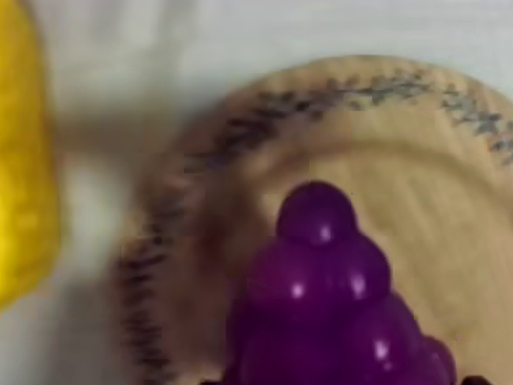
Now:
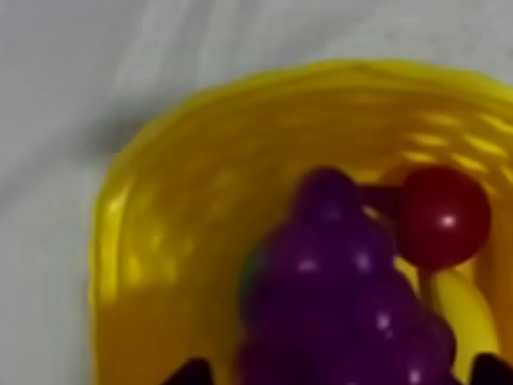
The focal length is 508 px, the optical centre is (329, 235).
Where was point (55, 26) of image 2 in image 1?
out of view
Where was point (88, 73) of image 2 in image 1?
out of view
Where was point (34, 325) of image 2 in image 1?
out of view
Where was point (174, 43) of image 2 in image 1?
out of view
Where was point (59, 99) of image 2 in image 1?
out of view
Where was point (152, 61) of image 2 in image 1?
out of view
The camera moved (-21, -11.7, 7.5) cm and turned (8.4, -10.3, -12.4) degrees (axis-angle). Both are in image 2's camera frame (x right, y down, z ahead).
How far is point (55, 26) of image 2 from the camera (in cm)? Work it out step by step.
Same point in image 1: out of view, so can't triangulate
Depth by eye ≈ 31.1 cm
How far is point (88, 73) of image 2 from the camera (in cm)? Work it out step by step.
Same point in image 1: out of view, so can't triangulate
Depth by eye ≈ 30.5 cm
